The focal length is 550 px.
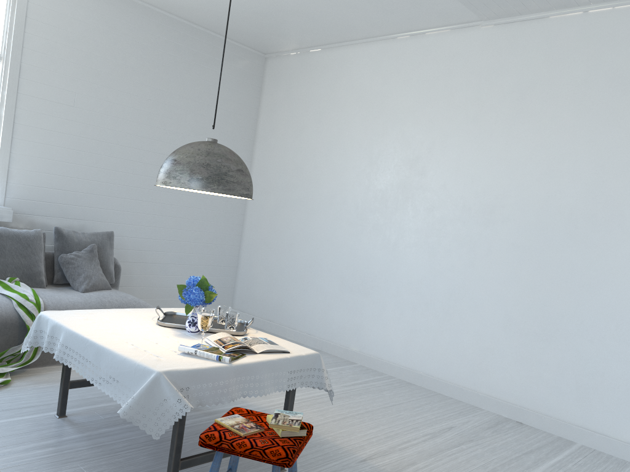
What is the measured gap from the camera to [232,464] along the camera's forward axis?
2624mm

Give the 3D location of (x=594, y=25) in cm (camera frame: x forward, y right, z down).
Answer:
(465, 238, -188)

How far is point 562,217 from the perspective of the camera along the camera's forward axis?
4.73 meters

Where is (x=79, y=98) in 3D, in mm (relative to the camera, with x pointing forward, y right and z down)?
(5795, -2500, -1572)

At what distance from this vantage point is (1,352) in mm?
4267

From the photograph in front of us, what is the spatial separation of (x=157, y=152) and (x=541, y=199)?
4.31 meters

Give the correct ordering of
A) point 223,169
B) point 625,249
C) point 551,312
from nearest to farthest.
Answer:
point 223,169 → point 625,249 → point 551,312

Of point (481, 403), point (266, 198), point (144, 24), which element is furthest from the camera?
point (266, 198)

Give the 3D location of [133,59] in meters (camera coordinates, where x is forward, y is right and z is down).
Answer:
(6.17, -2.05, -2.11)

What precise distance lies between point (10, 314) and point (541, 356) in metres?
4.44

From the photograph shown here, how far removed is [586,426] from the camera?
450 centimetres

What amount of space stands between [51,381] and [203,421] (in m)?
1.30

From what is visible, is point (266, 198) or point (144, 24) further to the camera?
point (266, 198)

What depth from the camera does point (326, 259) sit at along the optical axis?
257 inches

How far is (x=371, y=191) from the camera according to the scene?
242 inches

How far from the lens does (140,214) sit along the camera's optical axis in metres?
6.49

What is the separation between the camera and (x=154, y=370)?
2561 mm

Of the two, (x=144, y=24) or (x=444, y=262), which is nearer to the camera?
(x=444, y=262)

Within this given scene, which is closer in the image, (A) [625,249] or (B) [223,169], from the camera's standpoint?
(B) [223,169]

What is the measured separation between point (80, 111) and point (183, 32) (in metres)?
1.65

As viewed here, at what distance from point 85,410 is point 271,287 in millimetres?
3606

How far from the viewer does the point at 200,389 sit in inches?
106

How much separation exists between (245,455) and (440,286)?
3.61m
